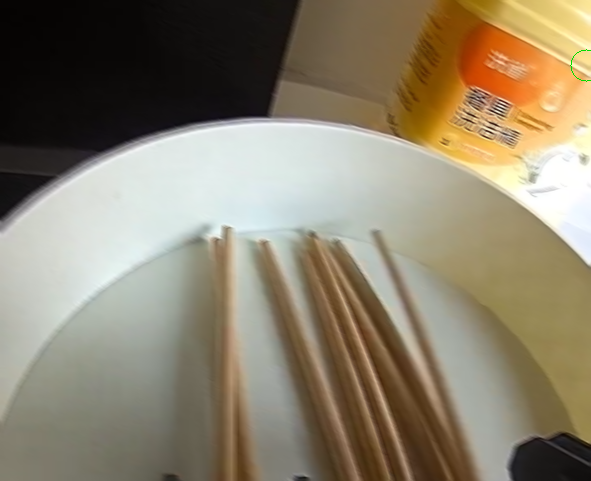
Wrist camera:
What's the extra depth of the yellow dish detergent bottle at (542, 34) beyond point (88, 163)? 0.044 metres.
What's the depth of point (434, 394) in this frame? 0.202 metres.
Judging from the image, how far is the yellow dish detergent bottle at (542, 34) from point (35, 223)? 0.227 metres.
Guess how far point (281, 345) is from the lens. 0.200 metres.
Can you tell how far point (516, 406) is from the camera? 0.215 metres.
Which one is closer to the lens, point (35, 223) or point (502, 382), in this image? Point (35, 223).
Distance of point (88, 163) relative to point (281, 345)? 0.102 metres.
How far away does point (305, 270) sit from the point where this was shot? 0.225 metres.
